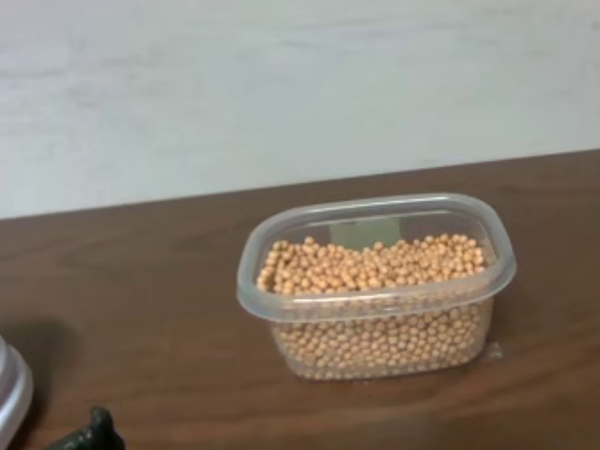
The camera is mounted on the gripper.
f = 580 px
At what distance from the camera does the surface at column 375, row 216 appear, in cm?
I'd estimate 39.8 cm.

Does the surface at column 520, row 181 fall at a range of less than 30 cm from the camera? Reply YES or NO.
NO

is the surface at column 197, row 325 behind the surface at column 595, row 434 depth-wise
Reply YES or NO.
YES

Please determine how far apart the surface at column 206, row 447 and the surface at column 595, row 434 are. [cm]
Best guess: 21.2 cm.

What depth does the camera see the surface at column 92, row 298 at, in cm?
Its depth is about 49.2 cm.

